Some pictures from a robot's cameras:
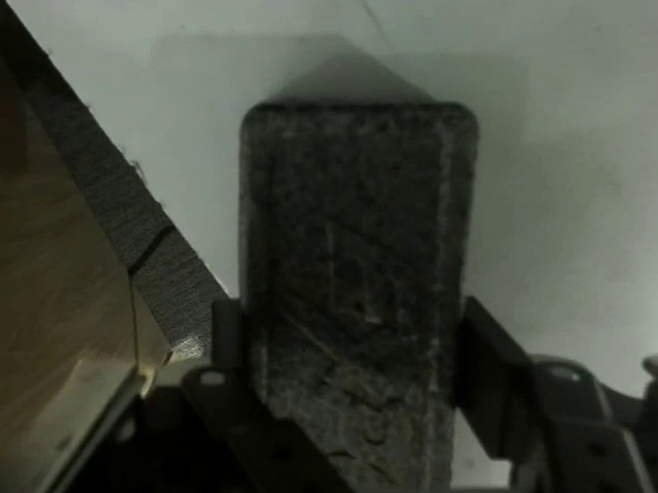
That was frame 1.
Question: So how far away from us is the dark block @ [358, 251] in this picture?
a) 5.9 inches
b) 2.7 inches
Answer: a) 5.9 inches

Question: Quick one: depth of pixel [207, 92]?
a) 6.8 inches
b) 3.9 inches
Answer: a) 6.8 inches

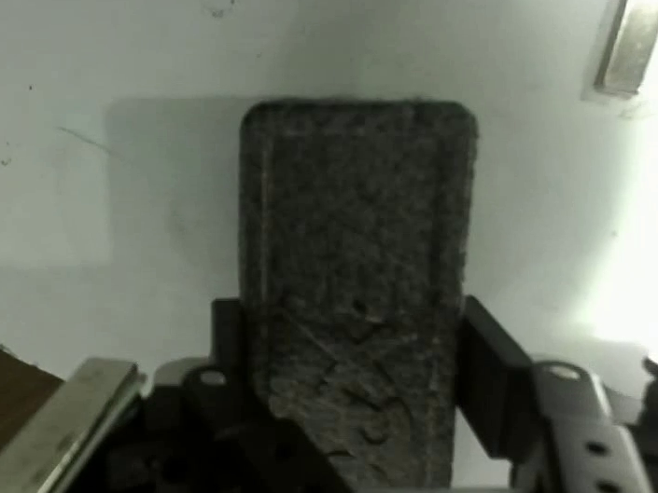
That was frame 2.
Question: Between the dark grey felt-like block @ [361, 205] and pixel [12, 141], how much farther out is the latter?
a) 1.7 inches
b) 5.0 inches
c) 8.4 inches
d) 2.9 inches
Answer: a) 1.7 inches

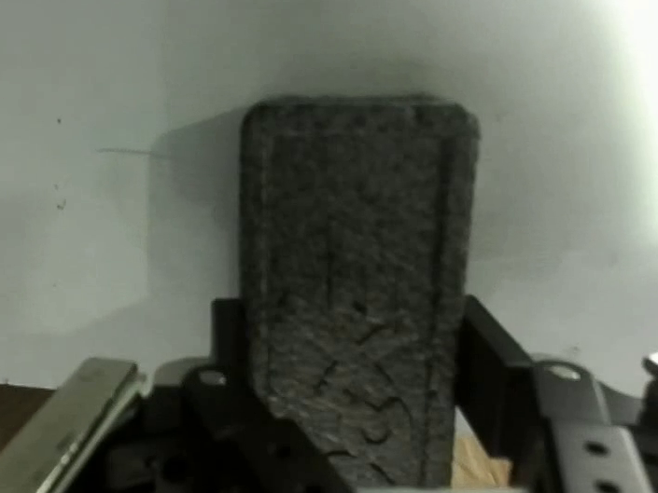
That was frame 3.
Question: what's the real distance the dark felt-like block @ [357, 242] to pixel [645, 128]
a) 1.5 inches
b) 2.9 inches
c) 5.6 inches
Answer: b) 2.9 inches

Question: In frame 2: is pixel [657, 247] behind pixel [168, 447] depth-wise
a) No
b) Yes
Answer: b) Yes

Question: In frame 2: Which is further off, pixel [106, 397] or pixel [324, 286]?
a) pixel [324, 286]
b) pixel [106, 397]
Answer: a) pixel [324, 286]

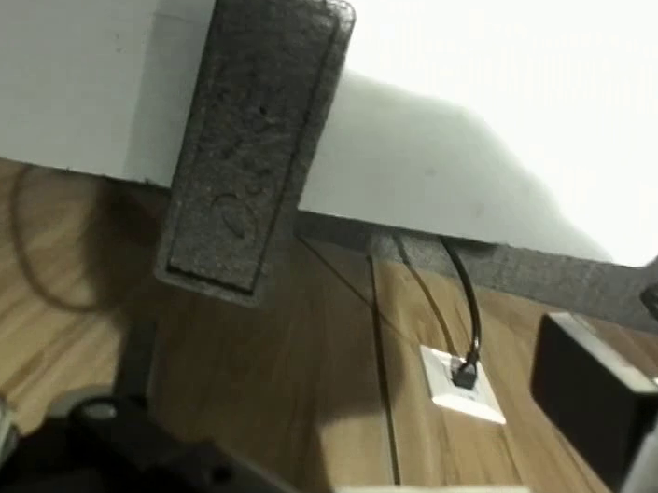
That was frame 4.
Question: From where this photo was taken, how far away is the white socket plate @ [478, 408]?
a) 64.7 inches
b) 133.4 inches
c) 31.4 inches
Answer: c) 31.4 inches

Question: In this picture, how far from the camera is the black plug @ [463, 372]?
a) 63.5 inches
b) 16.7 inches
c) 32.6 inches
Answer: c) 32.6 inches

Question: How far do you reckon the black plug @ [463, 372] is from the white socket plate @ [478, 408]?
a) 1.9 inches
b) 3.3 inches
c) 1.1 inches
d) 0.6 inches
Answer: a) 1.9 inches

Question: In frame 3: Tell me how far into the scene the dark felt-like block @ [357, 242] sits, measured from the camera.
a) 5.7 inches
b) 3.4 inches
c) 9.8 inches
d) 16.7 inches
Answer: a) 5.7 inches

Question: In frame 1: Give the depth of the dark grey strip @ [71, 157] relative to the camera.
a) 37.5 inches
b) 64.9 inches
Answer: a) 37.5 inches

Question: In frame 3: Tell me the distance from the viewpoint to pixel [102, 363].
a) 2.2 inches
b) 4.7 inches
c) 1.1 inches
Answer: b) 4.7 inches

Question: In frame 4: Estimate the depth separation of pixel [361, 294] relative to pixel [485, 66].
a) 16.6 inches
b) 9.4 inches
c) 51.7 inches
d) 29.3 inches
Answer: d) 29.3 inches

